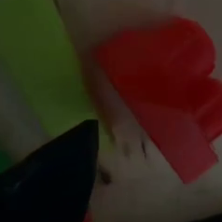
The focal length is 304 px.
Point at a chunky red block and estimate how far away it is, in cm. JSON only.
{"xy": [165, 93], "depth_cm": 10.8}
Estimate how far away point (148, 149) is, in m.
0.158
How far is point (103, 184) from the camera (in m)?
0.161
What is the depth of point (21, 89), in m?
0.107
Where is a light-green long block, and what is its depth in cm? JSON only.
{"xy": [30, 51], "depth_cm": 10.1}
